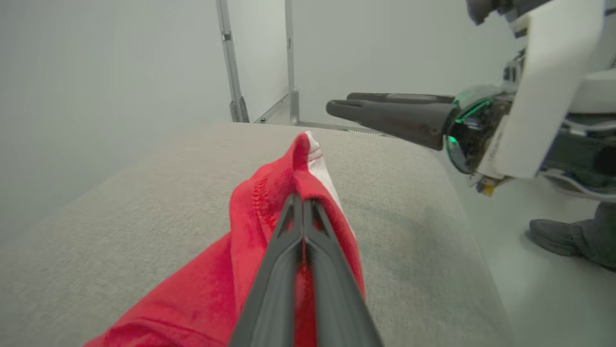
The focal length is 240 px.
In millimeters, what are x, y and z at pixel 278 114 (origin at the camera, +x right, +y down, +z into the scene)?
(-194, -447, 1504)

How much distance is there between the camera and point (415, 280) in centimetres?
22.0

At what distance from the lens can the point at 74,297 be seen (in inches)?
7.20

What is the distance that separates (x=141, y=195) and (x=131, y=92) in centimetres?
48.9

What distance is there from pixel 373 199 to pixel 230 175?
0.723ft

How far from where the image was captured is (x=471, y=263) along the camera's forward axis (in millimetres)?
235

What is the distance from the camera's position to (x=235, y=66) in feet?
3.308

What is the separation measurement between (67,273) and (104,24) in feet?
2.052

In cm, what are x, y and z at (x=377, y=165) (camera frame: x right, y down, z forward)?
(11.4, -3.1, 39.2)

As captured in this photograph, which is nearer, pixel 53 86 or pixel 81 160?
pixel 53 86

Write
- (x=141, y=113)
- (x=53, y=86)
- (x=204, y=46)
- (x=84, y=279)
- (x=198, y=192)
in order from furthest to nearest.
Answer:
1. (x=204, y=46)
2. (x=141, y=113)
3. (x=53, y=86)
4. (x=198, y=192)
5. (x=84, y=279)

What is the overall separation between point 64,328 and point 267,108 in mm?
1316

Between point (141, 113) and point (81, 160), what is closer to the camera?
point (81, 160)

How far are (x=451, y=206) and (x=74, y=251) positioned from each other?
439 mm

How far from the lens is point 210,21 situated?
2.791ft

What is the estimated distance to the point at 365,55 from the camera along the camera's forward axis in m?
1.079

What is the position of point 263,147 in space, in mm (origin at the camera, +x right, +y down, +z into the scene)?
(-92, -76, 483)

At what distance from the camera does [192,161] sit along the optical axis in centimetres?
41.5

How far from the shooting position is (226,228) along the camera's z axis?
265mm

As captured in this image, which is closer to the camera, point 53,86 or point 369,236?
point 369,236

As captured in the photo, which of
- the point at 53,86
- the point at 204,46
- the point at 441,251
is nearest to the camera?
the point at 441,251

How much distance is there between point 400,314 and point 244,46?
3.858 feet

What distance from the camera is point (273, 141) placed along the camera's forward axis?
502mm
